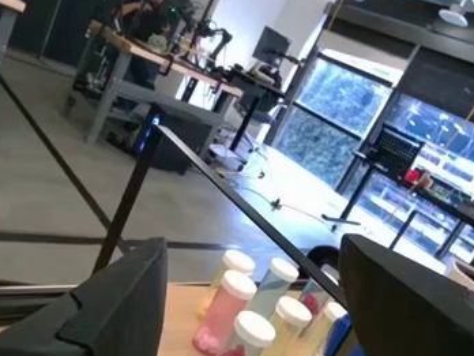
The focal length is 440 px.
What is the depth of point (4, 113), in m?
3.256
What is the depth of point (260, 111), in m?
4.488
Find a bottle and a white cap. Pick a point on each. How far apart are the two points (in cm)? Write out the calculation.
Bottle: pixel (237, 291), depth ≈ 31.3 cm
White cap: pixel (255, 330), depth ≈ 27.4 cm
Difference across the image ≈ 1.7 cm
Depth difference = 31.3 - 27.4 = 3.9 cm
Straight-line distance = √(difference across the image² + depth difference²) = √(1.7² + 3.9²) = 4.3 cm
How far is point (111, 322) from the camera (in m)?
0.066
